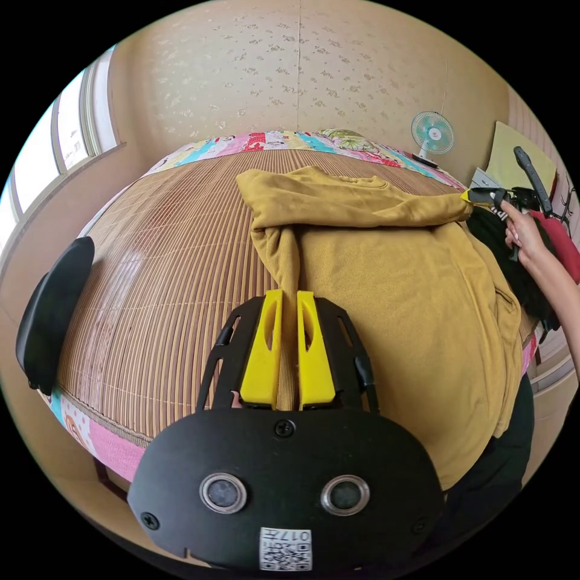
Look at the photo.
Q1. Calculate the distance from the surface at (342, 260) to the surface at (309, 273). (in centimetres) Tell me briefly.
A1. Straight line: 5.4 cm.

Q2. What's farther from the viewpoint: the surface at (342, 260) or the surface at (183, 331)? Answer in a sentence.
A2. My answer is the surface at (342, 260).

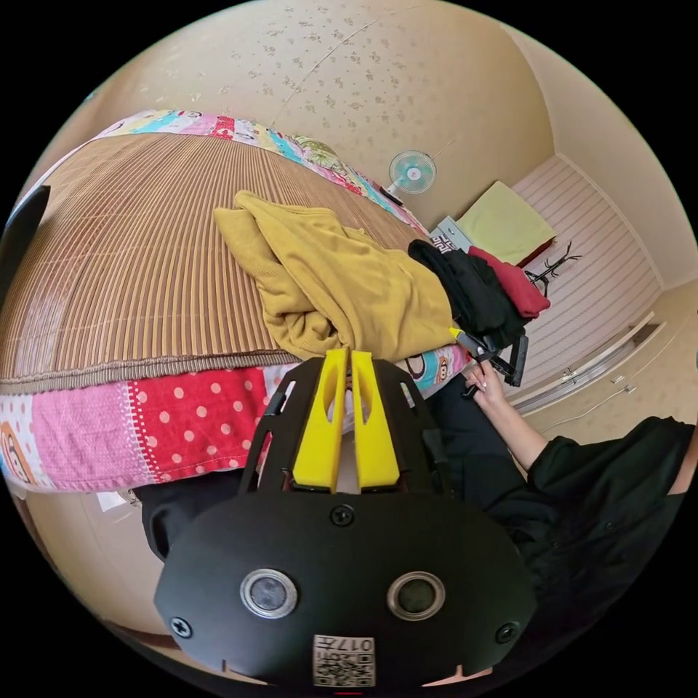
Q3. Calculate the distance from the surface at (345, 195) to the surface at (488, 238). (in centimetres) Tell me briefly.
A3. Straight line: 252.4 cm.

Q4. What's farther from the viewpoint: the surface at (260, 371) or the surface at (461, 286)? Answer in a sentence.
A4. My answer is the surface at (461, 286).

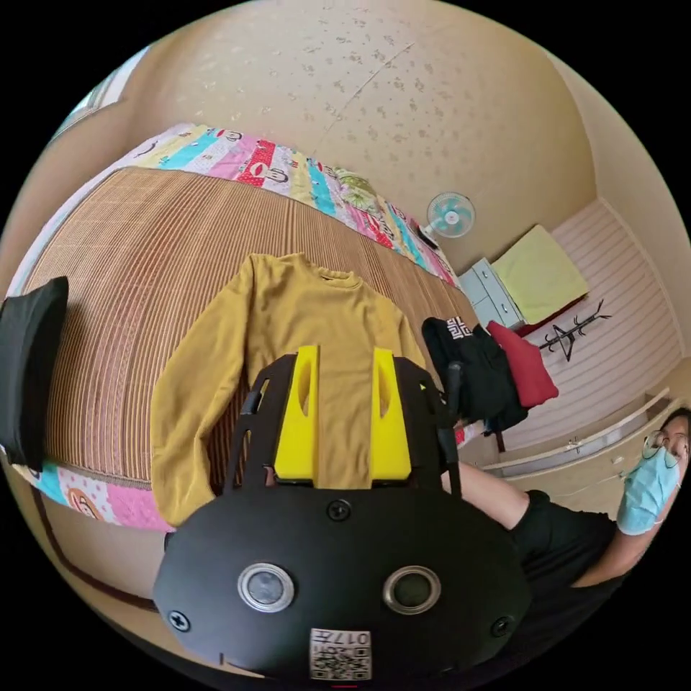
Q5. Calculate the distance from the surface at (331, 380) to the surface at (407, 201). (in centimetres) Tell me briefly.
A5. Straight line: 203.2 cm.

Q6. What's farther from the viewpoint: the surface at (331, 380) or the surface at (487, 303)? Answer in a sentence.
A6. My answer is the surface at (487, 303).

